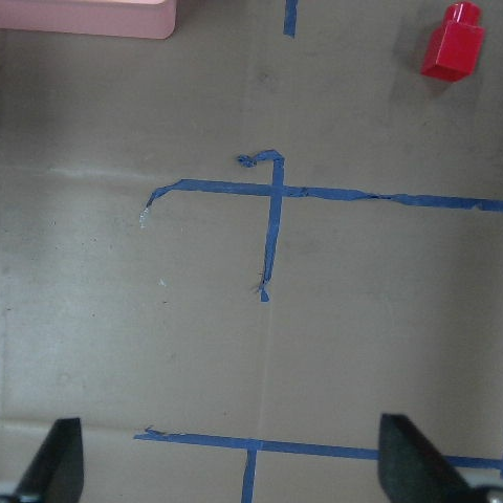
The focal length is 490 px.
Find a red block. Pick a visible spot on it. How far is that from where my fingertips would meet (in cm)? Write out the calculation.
Where the fingertips would meet: pixel (228, 428), depth: about 16.0 cm
Red block: pixel (454, 47), depth: about 38.7 cm
Ahead = object depth - fingertip depth = 38.7 - 16.0 = 22.7 cm
Right of the fingertips: about 19.8 cm
Down from the fingertips: about -22.2 cm
Total distance = sqrt(ahead^2 + right^2 + down^2) = sqrt(22.7^2 + 19.8^2 + (-22.2)^2) = 37.4 cm
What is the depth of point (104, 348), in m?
0.454
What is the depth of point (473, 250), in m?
0.432
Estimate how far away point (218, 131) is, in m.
0.430
